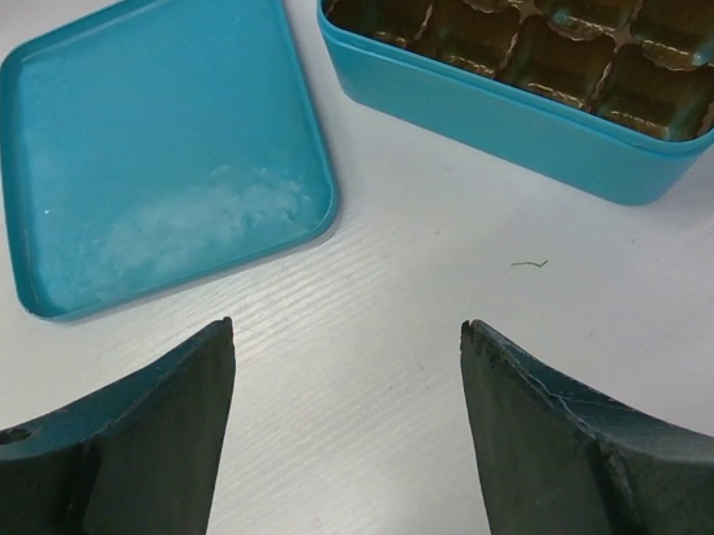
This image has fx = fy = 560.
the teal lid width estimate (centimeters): 19.1
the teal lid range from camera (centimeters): 32.4
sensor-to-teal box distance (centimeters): 24.1
